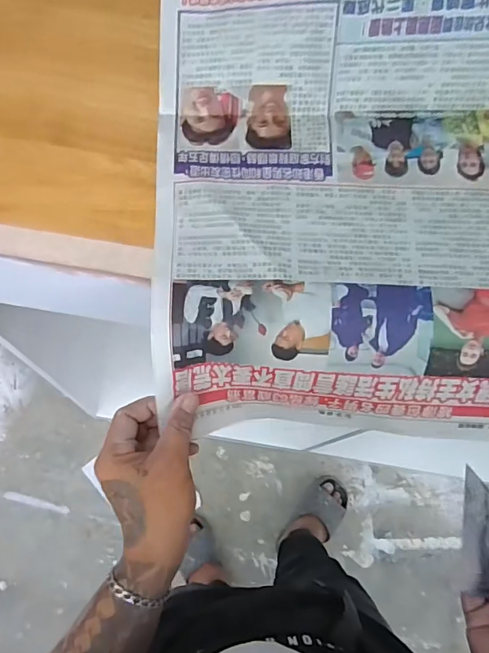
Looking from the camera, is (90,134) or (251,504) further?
(251,504)

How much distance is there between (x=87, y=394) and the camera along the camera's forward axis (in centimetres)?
118.0

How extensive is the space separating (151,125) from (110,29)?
0.100 m

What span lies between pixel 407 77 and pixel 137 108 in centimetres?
22.6

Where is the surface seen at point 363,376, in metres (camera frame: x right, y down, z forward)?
(0.094, 0.045, 0.391)

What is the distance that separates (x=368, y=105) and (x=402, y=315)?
18.7 cm

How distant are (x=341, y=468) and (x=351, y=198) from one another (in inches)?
40.56

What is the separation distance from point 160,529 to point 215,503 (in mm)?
974

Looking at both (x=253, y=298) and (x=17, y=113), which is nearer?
(x=253, y=298)

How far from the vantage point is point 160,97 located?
432 millimetres

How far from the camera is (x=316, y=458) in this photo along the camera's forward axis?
130.0 centimetres

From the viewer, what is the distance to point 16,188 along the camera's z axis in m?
0.395

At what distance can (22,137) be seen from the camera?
410mm

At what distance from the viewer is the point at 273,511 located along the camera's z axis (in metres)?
1.246

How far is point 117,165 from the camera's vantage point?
415 mm

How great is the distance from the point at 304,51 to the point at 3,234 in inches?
11.32

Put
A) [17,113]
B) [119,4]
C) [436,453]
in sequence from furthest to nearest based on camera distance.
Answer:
[436,453] → [119,4] → [17,113]

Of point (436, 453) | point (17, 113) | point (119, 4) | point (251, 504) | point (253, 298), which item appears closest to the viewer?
point (253, 298)

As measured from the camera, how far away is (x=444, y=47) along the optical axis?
436 millimetres

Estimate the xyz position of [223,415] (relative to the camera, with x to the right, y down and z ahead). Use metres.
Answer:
(-0.064, 0.257, 1.284)

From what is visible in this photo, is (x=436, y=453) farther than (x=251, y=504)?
Yes

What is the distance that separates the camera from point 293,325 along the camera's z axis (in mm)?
373

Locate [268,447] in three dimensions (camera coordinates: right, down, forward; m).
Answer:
(0.061, 0.350, 1.301)
